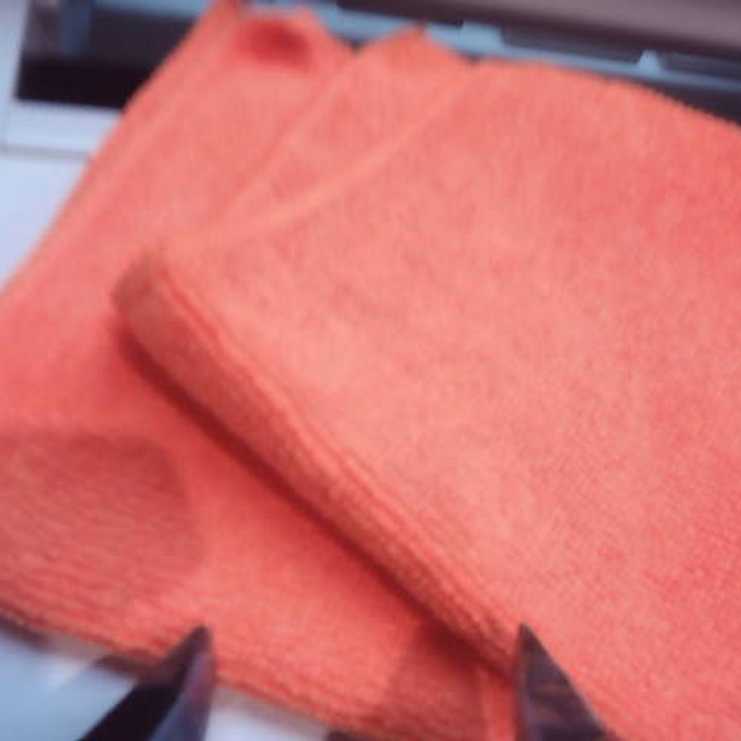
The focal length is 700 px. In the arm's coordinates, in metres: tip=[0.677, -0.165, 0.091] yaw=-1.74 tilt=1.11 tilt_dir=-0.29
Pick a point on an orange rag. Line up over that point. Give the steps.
Orange rag: pixel (522, 348)
Spot straight below the gripper: (341, 679)
Offset right in the picture ≈ 0.033 m
Offset up in the picture ≈ 0.069 m
Picture right, in the arm's axes = (cos(yaw), sin(yaw)) = (cos(-1.74), sin(-1.74)) = (-0.168, -0.986)
Picture up, in the arm's axes = (-sin(yaw), cos(yaw)) = (0.986, -0.168)
Move = offset right · picture right + offset up · picture up = 0.033 · (-0.168, -0.986) + 0.069 · (0.986, -0.168) = (0.062, -0.044) m
Target = tip + move = (0.677, -0.165) + (0.062, -0.044) = (0.739, -0.209) m
Length of the move = √(0.062² + (-0.044)²) = 0.076 m
Already lined up (within 0.02 m)? 0.076 ≥ 0.02, so no
